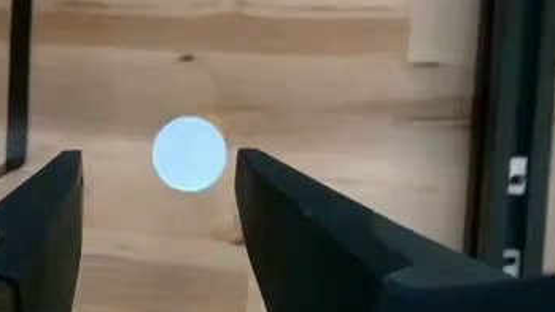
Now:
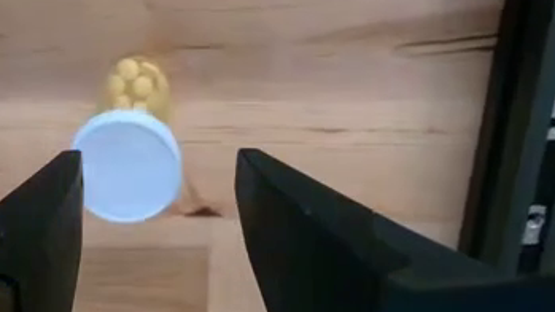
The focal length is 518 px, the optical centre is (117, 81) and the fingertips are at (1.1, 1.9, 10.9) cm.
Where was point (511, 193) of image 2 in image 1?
[487, 236]
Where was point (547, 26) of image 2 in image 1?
[497, 106]
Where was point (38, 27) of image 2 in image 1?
[136, 86]
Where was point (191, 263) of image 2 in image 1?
[230, 287]
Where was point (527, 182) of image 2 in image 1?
[498, 227]
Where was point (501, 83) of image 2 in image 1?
[476, 153]
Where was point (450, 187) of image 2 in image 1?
[447, 237]
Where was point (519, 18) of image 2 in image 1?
[482, 104]
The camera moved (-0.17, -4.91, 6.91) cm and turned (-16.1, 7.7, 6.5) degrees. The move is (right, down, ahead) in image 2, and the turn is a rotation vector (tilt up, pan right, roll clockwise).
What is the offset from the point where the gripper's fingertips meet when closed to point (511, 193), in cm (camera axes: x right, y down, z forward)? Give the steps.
Match in image 1: (487, 236)
Lens distortion: small
With the camera's turn undone = (487, 236) rotated by (16.1, -7.7, -6.5) degrees = (387, 46)
Parallax in y = 46 − 193 = -147 px
Pixels from centre = 46 − 81 = -35 px
Depth = (focal length × move down − pixels from centre × move ahead) ÷ parallax = (518 × (-4.91) − (-35) × 6.91) ÷ (-147) = (-2543.38 − (-241.85)) ÷ (-147) = -2301.53 ÷ (-147) = 15.7 cm
Right of the camera = (x − centre x) × depth ÷ focal length = (511 − 117) × 15.7 ÷ 518 = 11.9 cm
Down from the camera = (y − centre y) × depth ÷ focal length = (193 − 81) × 15.7 ÷ 518 = 3.4 cm
From the fingertips = (right, down, depth) − fingertips = (11.9, 3.4, 15.7) − (1.1, 1.9, 10.9) = (10.8, 1.5, 4.8) cm
Between the fingers? no
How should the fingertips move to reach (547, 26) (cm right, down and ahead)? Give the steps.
Match in image 1: (497, 106)
Lens distortion: small
With the camera's turn undone = (497, 106) rotated by (16.1, -7.7, -6.5) degrees = (402, -76)
Parallax in x = 402 − 547 = -145 px
Pixels from centre = 402 − 117 = 285 px
Depth = (focal length × move right − pixels from centre × move ahead) ÷ parallax = (518 × (-0.17) − 285 × 6.91) ÷ (-145) = (-88.06 − 1969.35) ÷ (-145) = -2057.41 ÷ (-145) = 14.2 cm
Right of the camera ≈ 12.0 cm
Down from the camera ≈ -1.5 cm
From the fingertips = (right, down, depth) − fingertips = (12.0, -1.5, 14.2) − (1.1, 1.9, 10.9) = (10.9, -3.4, 3.3) cm
Between the fingers? no
